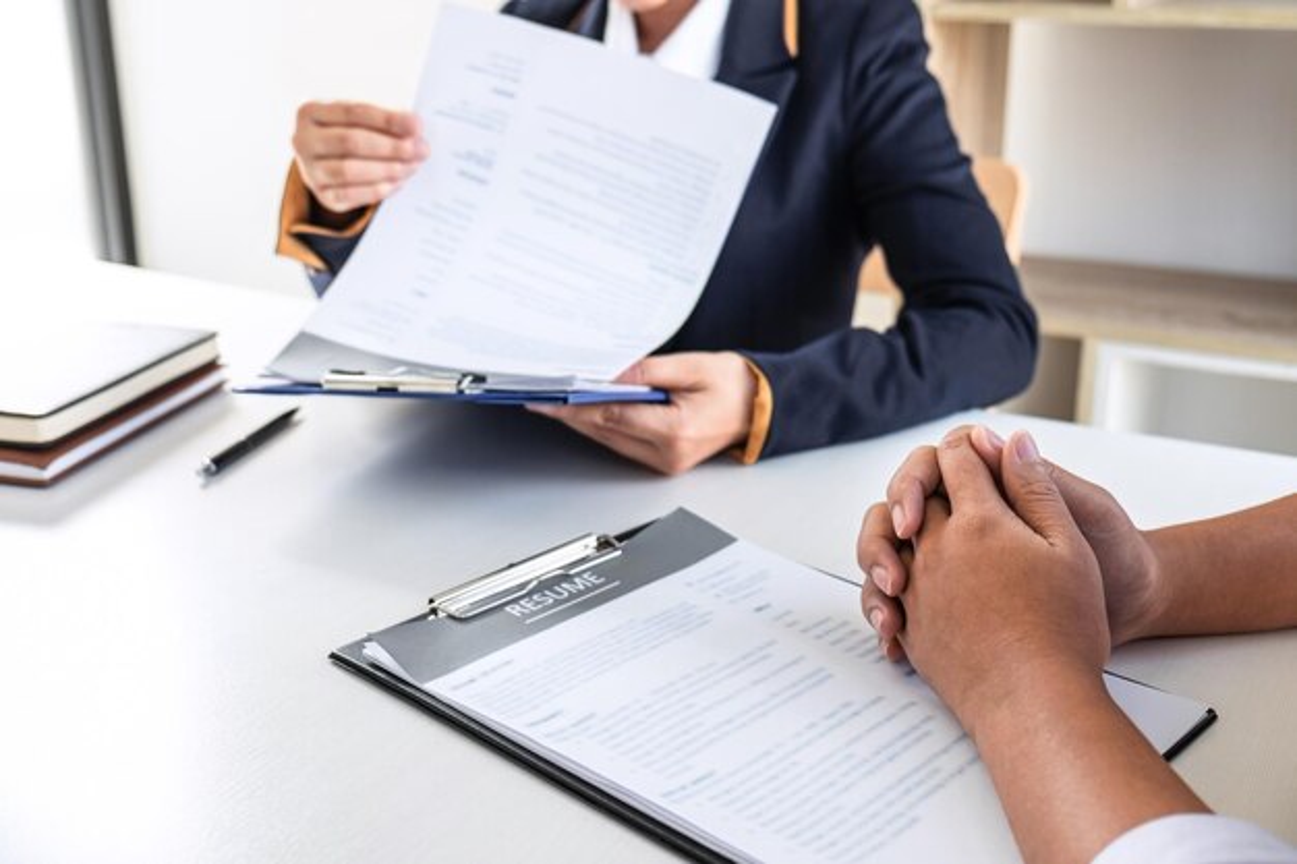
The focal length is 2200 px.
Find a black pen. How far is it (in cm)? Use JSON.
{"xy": [245, 444], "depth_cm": 154.8}
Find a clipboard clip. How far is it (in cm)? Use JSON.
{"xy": [523, 577], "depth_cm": 130.2}
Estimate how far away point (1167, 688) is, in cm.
120.8
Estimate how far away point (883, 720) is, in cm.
116.3
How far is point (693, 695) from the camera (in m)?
1.176
